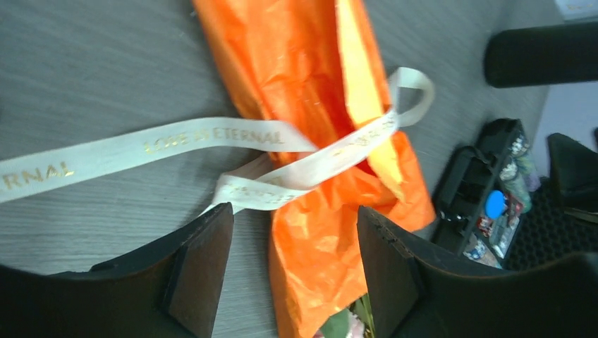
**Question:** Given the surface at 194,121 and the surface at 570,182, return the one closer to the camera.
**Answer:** The surface at 194,121 is nearer the lens.

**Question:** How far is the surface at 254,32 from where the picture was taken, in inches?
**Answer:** It's about 9.0 inches away.

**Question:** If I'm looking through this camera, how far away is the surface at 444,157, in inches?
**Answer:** 19.9 inches, roughly.

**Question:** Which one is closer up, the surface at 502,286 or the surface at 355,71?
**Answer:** The surface at 502,286 is closer to the camera.

